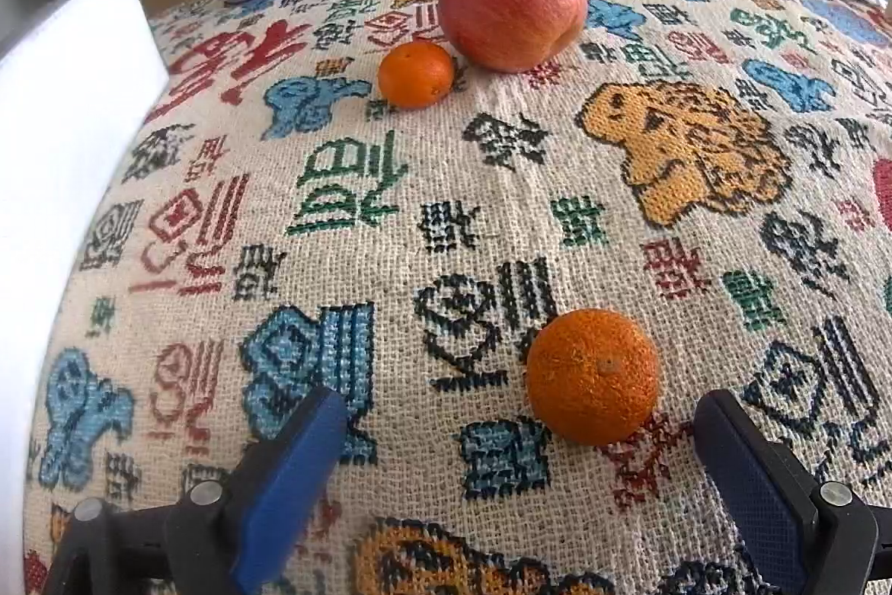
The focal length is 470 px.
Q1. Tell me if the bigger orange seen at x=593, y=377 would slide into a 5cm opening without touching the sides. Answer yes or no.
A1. Yes

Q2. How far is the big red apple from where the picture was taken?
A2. 17.4cm

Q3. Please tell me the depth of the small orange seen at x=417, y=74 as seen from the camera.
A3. 18.4cm

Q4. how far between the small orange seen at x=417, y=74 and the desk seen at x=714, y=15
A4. 22.4cm

